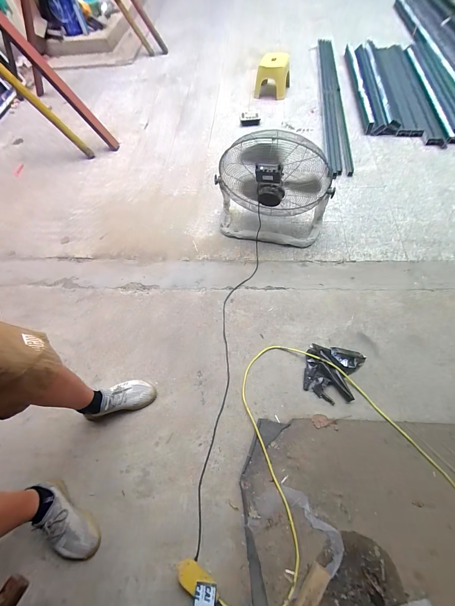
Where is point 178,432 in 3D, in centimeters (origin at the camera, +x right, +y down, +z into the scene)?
(-19.0, 49.8, 101.2)

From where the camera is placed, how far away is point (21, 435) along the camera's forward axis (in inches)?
41.39

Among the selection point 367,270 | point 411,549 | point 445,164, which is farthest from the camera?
point 445,164

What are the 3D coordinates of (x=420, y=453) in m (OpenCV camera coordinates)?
(0.683, 0.533, 0.930)

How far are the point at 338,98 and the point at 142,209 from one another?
1.866 m

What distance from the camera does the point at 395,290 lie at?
127.8 centimetres

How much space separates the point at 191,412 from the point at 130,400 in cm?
24.1

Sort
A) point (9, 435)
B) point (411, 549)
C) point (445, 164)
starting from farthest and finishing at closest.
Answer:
point (445, 164) → point (9, 435) → point (411, 549)

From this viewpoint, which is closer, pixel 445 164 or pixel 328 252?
pixel 328 252

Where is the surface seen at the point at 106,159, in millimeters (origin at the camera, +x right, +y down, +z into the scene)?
(-998, -1179, 2167)

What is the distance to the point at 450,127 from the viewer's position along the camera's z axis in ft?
6.288

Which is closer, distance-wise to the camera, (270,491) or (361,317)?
(270,491)

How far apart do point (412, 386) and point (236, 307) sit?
0.790 meters

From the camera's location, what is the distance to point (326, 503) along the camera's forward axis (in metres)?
0.883

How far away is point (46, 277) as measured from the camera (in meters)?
1.502

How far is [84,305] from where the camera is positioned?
1.339 meters

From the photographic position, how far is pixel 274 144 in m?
1.097

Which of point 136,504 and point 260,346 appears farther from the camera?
point 260,346

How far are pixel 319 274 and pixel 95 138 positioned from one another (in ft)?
7.043

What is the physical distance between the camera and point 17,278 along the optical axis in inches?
59.84

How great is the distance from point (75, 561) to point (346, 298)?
1.418m

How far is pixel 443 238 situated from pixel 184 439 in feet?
5.744

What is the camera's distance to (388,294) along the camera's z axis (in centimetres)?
126.2
